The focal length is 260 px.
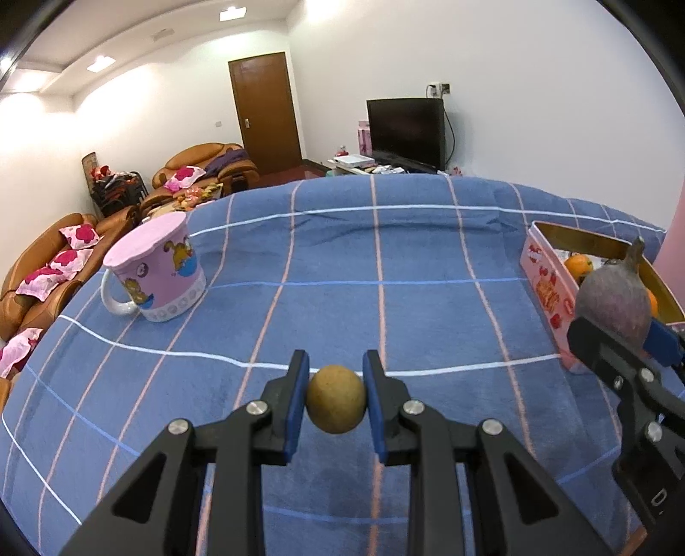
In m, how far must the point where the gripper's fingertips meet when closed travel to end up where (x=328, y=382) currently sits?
0.032

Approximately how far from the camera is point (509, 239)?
0.784 feet

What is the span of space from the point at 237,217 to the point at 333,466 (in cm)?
28.7

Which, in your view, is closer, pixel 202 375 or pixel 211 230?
pixel 202 375

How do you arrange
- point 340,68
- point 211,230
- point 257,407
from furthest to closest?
point 340,68
point 211,230
point 257,407

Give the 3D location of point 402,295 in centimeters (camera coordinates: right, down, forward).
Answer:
(5.6, 0.3, 21.6)

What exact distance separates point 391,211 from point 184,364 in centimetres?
24.3

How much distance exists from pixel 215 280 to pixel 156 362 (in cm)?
11.7

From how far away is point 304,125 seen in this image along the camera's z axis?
11.583 feet

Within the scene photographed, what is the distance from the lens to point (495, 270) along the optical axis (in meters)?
0.226

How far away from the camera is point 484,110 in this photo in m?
0.970

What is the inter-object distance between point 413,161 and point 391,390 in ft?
5.778

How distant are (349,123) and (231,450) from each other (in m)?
2.905

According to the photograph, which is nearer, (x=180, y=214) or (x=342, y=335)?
(x=342, y=335)

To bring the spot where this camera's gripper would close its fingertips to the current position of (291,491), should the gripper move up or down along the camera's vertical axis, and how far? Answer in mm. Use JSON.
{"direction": "down", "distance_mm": 70}

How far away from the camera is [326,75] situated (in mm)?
2286

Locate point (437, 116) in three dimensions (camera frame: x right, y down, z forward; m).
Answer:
(0.572, -0.980, 1.138)

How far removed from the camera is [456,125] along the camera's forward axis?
1.203m

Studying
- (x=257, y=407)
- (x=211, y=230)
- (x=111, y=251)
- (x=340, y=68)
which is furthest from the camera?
(x=340, y=68)

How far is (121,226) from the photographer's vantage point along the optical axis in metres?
2.109

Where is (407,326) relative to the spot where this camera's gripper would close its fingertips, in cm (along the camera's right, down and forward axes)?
(5.4, -0.9, 5.9)

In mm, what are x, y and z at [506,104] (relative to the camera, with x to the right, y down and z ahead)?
(848, -928, 834)

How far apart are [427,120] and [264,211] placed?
1440mm

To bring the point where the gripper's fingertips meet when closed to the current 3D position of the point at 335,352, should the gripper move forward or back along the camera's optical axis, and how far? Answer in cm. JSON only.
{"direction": "forward", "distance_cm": 4.8}

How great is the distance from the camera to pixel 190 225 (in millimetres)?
329

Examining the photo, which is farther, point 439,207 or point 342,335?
point 439,207

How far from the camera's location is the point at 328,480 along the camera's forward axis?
0.365 ft
